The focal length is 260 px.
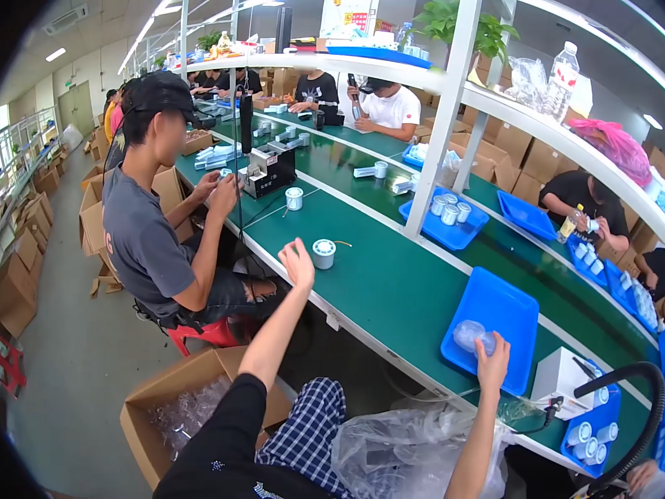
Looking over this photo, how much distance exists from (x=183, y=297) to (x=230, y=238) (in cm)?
86.2

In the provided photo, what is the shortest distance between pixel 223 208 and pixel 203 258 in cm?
15.6

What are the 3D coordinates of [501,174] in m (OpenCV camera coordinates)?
(0.974, -0.449, 1.209)

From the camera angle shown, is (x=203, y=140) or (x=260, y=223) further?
(x=203, y=140)

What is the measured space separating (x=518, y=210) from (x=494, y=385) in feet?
2.894

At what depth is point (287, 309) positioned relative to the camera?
1.554ft

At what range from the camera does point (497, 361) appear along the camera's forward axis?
1.364 ft

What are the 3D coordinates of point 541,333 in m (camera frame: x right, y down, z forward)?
(0.573, 0.234, 0.501)

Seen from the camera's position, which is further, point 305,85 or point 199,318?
point 305,85

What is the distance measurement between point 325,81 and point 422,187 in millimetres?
1799

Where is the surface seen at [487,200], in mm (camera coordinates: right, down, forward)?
(725, -239, 1034)

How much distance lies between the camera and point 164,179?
0.830 meters

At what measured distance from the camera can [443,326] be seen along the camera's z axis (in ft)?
1.839

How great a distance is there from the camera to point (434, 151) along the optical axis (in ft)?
1.899

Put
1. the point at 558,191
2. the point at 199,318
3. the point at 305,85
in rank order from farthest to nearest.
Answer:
the point at 305,85, the point at 558,191, the point at 199,318

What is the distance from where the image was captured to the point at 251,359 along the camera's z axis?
1.226 ft

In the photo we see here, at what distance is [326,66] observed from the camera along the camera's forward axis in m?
0.713

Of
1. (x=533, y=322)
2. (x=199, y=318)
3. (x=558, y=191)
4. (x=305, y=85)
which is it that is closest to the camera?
(x=533, y=322)

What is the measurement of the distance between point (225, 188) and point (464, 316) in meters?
0.735

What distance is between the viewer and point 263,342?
0.403 metres

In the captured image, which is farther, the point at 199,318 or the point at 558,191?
the point at 558,191

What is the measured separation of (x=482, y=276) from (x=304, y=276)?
511mm

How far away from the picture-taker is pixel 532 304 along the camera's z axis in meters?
0.571
